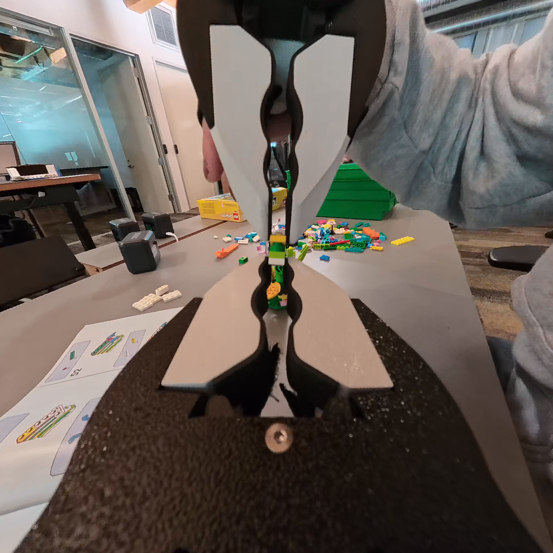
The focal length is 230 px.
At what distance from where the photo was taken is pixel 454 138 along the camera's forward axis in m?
0.21

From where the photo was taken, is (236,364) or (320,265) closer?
(236,364)

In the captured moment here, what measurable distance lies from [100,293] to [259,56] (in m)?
0.40

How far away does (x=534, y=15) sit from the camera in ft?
12.80

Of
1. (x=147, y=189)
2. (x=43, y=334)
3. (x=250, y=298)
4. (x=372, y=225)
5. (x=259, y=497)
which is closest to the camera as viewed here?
(x=259, y=497)

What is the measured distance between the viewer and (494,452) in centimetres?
14.2

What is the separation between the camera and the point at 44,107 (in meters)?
2.82

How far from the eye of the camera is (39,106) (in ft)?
9.16

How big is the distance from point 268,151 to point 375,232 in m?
0.45

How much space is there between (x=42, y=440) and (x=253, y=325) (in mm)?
191

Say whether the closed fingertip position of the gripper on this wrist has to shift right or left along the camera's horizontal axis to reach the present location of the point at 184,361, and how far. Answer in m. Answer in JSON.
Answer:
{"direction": "left", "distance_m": 0.028}

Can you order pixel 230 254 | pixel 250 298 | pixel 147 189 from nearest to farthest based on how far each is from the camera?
pixel 250 298 < pixel 230 254 < pixel 147 189

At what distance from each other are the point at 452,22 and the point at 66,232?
7.49 m

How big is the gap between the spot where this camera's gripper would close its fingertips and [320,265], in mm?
262

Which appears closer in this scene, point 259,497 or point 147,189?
point 259,497

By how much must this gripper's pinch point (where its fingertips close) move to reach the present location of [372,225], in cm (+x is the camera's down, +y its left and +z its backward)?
(-12.0, -24.1, -44.0)

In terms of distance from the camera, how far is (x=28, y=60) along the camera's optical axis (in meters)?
2.67

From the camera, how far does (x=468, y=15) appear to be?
4.14 meters

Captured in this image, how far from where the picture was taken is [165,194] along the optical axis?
454.1cm

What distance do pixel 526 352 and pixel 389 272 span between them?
193 millimetres

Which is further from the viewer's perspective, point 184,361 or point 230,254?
point 230,254

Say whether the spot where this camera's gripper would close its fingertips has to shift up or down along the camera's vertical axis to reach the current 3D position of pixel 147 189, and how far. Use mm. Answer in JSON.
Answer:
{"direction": "up", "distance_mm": 1737}

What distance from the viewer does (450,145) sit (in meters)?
0.21

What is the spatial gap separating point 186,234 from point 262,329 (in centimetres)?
61.5

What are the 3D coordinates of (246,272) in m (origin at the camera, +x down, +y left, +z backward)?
(-0.002, 0.015, -0.111)

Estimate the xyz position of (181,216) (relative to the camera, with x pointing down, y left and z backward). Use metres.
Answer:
(-1.109, 1.766, -4.304)

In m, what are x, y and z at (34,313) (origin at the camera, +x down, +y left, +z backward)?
(0.052, 0.340, -0.327)
